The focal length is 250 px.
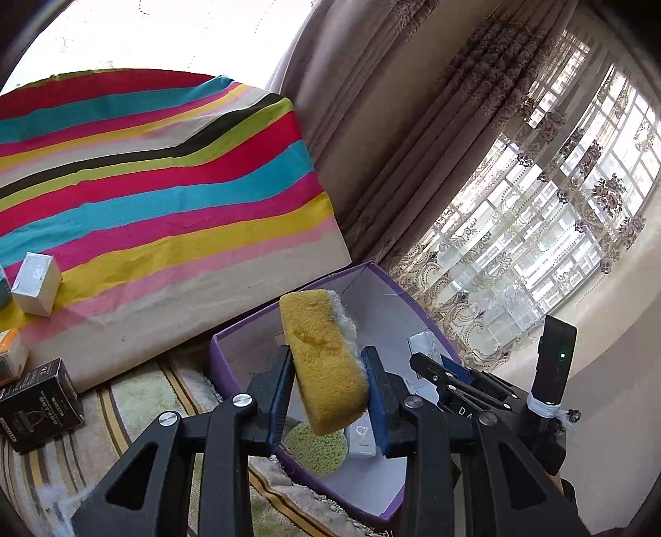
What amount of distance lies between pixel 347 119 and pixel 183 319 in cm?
66.2

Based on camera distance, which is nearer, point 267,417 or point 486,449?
point 486,449

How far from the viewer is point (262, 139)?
1.304 ft

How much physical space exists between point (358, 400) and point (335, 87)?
53.2 centimetres

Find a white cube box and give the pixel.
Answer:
(35,284)

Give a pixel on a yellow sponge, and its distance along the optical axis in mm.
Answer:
(322, 359), 103 mm

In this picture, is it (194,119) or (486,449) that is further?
(194,119)

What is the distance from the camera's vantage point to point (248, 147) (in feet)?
1.308

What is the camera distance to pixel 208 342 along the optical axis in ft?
0.740

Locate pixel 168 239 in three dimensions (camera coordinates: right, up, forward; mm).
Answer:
(-178, 52, 247)

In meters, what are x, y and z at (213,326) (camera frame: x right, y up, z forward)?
(-0.104, -0.038, 0.218)

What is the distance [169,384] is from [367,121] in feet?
2.652

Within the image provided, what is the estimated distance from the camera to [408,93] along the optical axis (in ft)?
2.083

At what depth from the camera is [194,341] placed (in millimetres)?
215

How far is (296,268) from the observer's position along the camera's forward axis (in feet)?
1.073

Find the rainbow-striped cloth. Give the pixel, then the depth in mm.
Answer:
[165, 197], 285 mm

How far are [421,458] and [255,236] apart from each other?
32.0 cm

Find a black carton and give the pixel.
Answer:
(36, 402)

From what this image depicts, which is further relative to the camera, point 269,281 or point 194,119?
point 194,119

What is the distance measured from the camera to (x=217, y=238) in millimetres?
289

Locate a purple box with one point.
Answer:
(231, 364)

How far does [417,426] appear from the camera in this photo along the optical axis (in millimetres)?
66
